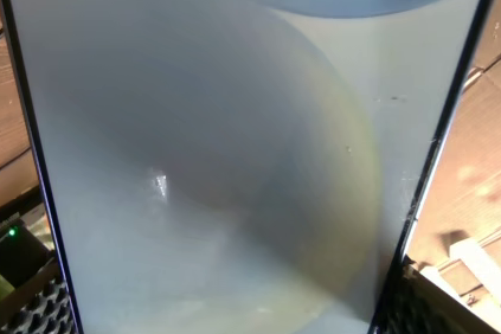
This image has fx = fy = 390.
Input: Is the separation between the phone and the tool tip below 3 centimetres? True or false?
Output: False
